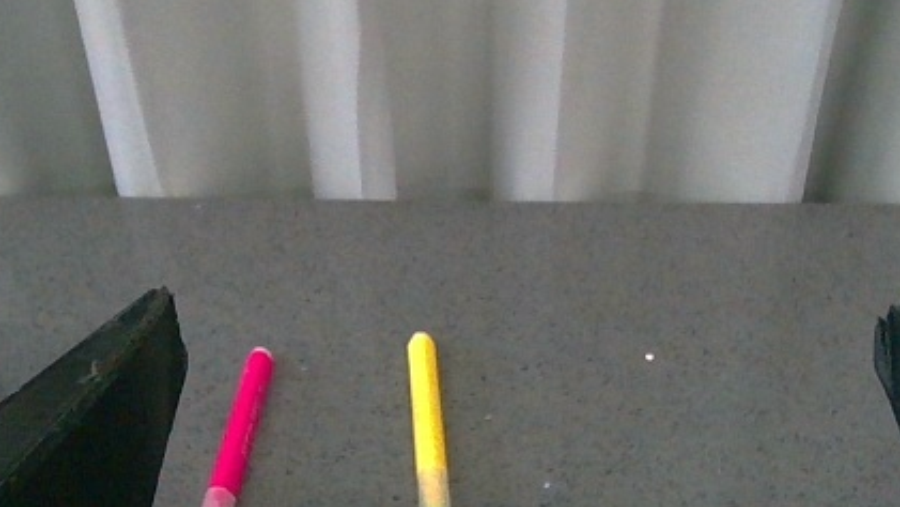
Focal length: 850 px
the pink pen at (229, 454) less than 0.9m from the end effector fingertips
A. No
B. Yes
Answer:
B. Yes
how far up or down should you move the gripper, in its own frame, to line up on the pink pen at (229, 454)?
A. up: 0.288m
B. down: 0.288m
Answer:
B. down: 0.288m
